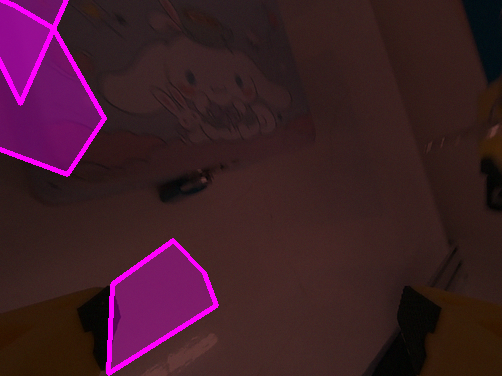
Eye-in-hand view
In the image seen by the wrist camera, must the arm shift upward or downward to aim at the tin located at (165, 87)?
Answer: Move up in the image.
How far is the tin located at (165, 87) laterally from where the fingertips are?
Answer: Probably 0.045 m to the left.
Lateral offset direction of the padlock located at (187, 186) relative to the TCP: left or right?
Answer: Easy: left.
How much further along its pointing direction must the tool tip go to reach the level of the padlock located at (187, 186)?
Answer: Something like 0.105 m.
